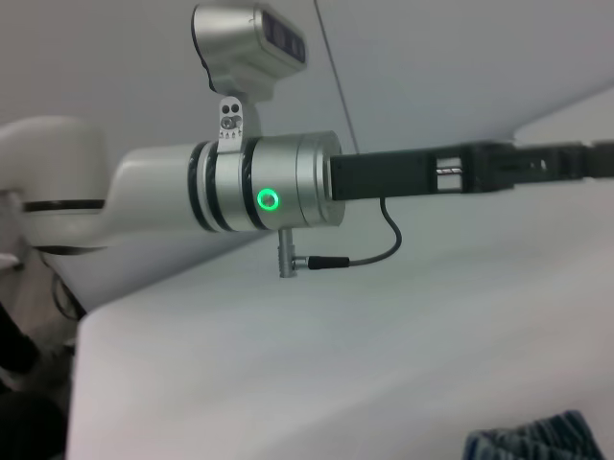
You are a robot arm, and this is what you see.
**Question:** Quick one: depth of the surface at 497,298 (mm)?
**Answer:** Somewhere near 497 millimeters.

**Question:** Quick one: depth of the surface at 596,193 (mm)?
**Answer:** Somewhere near 587 millimeters.

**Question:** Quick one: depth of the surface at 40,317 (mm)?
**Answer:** Somewhere near 2043 millimeters.

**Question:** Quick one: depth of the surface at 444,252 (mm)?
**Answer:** Somewhere near 579 millimeters.

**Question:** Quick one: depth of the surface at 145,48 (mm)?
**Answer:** Somewhere near 612 millimeters.

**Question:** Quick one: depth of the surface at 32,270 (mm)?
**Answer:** Somewhere near 2416 millimeters.

